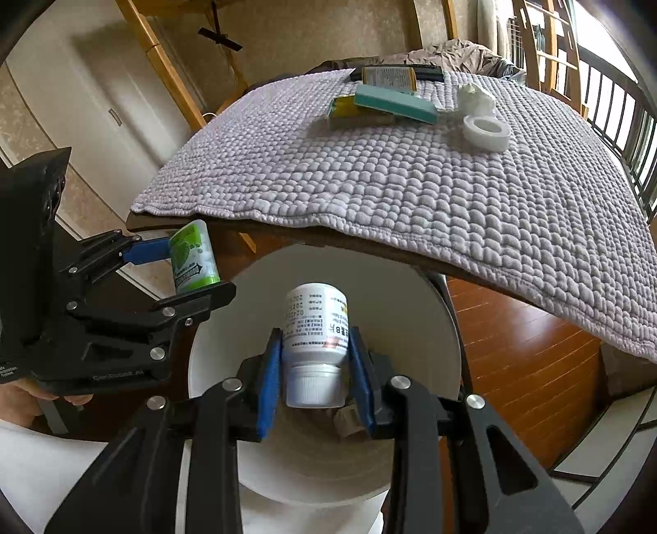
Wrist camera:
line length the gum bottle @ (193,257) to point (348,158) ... 15.4 cm
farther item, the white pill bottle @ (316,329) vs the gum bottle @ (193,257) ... the gum bottle
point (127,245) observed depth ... 14.8 cm
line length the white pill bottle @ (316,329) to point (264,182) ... 16.9 cm
